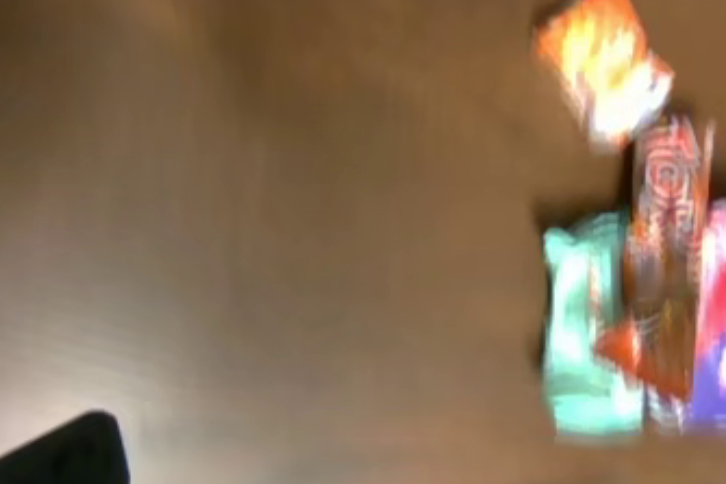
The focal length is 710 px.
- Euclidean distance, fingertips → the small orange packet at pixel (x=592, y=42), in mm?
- 323 mm
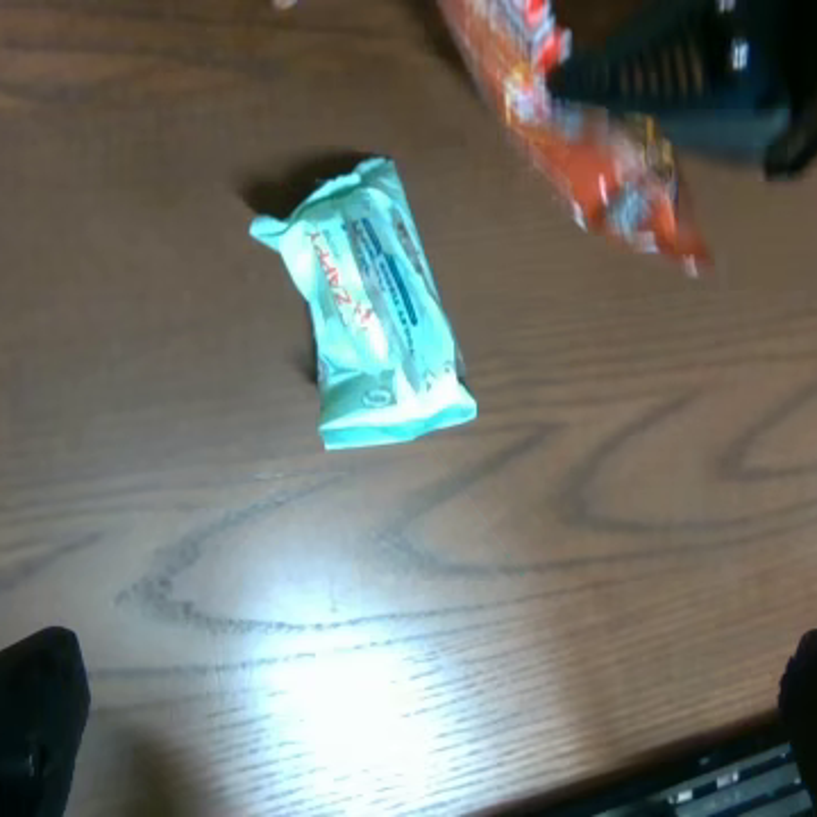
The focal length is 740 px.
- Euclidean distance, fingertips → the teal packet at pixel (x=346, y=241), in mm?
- 232 mm
